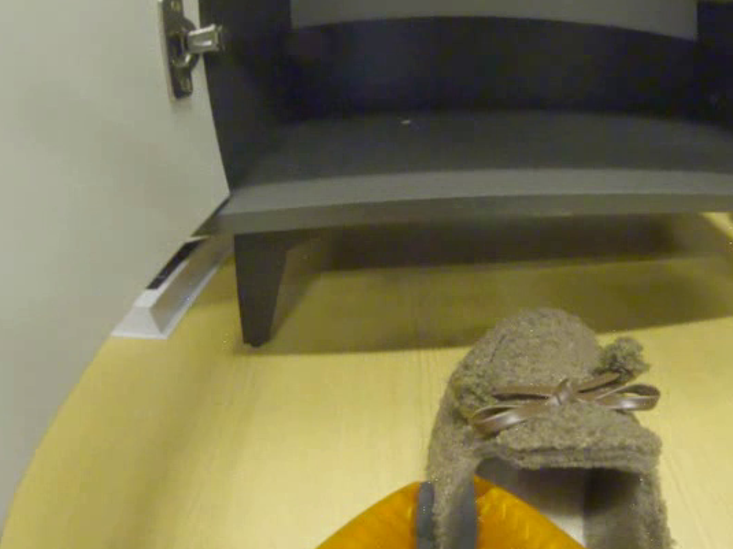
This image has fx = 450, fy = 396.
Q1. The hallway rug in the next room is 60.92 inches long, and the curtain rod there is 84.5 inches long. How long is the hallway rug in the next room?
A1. The hallway rug is 60.92 inches long.

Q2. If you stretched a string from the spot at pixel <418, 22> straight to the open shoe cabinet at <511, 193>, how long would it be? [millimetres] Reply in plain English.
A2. Somewhere around 279 mm.

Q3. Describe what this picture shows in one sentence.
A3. A gripper with orange fingers is at a fuzzy brown slipper on a light wooden floor, in front of a dark cabinet with its white door open.

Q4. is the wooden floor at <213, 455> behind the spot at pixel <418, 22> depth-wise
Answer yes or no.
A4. No.

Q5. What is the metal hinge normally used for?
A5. It lets a door swing open and shut while staying attached.

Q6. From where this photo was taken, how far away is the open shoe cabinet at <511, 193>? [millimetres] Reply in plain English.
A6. Its depth is about 200 mm.

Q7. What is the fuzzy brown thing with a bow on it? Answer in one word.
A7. Slipper

